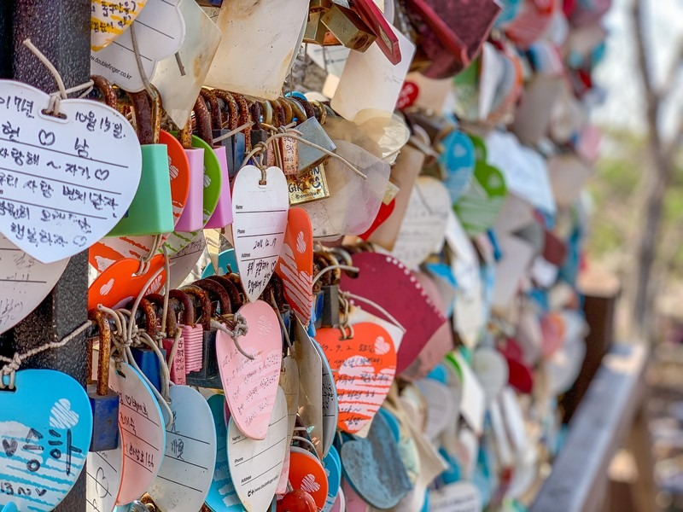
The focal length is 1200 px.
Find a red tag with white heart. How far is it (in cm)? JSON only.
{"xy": [298, 264], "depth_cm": 74.9}
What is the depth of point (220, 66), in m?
0.719
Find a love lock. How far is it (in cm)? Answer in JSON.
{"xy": [152, 175], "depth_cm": 62.9}
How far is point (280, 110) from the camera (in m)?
0.764
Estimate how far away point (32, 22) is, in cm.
61.0
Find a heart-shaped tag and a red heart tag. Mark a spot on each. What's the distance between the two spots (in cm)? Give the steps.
Heart-shaped tag: pixel (253, 372), depth ≈ 73.0 cm
Red heart tag: pixel (396, 300), depth ≈ 91.7 cm
Gap in the image plane ≈ 10.2 cm
Depth gap = 91.7 - 73.0 = 18.7 cm
Distance = √(gap in the image plane² + depth gap²) = √(10.2² + 18.7²) = 21.3 cm
